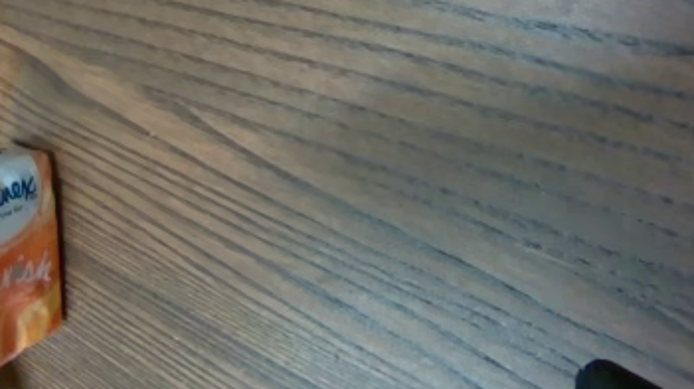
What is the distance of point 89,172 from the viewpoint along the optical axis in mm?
219

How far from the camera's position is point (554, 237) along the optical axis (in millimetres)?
163

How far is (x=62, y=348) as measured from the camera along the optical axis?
25.6 centimetres

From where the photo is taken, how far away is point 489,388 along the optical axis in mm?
183

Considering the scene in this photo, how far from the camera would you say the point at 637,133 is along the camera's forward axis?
0.15m

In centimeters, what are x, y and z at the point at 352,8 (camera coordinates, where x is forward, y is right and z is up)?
(16.3, 0.1, 4.8)

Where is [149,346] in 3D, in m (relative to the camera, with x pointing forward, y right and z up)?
(0.234, -0.073, -0.056)

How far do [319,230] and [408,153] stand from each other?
3.7 cm

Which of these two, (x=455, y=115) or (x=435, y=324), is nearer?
(x=455, y=115)

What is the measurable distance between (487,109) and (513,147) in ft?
0.04

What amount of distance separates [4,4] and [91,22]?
41 mm

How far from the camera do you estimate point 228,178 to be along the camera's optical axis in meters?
0.20

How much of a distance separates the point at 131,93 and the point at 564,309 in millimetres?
141

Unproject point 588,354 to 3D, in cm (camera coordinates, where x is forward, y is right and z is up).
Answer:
(17.0, 5.9, -3.9)

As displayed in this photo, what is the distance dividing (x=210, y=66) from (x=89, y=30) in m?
0.05

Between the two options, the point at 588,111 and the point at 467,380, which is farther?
the point at 467,380

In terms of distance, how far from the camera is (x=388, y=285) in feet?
0.61

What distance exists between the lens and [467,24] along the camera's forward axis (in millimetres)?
154

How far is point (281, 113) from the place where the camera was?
181 millimetres

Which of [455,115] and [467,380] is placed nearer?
[455,115]
